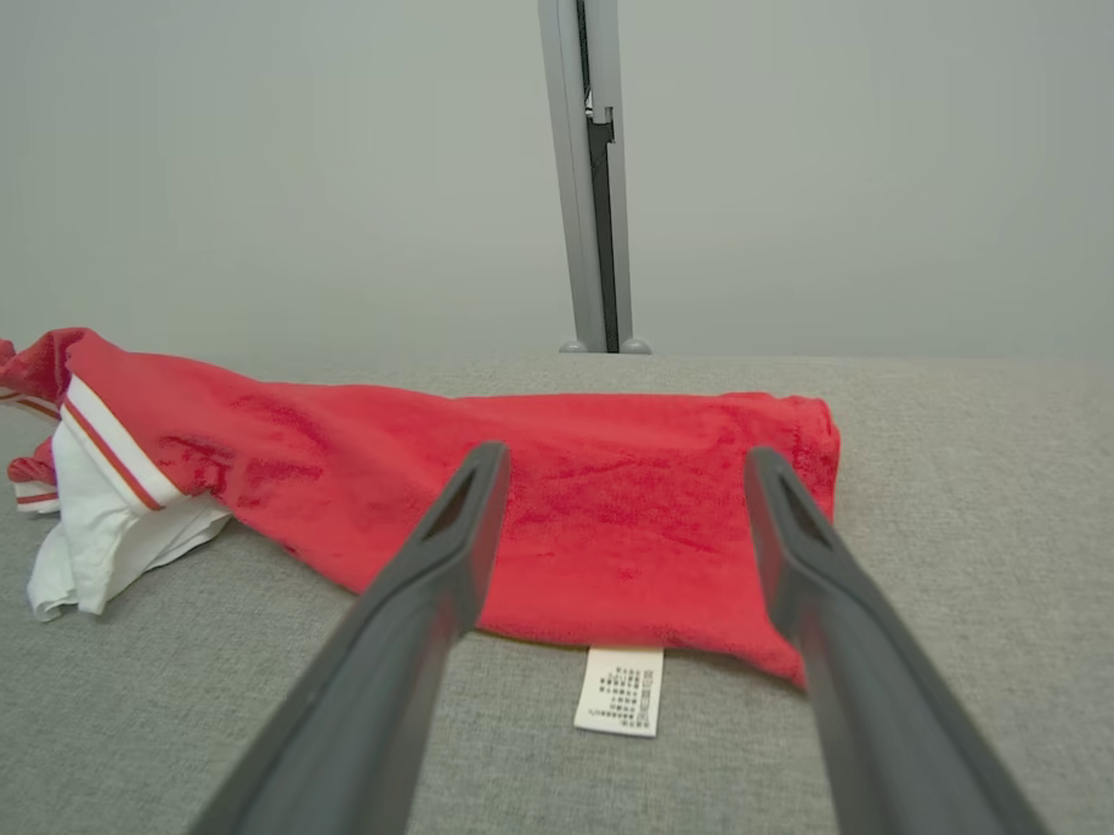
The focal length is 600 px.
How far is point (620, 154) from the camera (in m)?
0.634
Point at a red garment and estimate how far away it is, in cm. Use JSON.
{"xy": [326, 460], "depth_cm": 25.9}
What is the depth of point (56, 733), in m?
0.187
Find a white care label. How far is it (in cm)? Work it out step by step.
Pixel: (617, 706)
Endpoints: (614, 732), (623, 650)
Size in the image = √((623 - 614)² + (732 - 650)²) = 82 px
Actual size ≈ 2.6 cm
Distance = focal length × actual size / size in the image = 600 × 2.6 / 82 = 19.0 cm
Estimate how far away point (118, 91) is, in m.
0.646
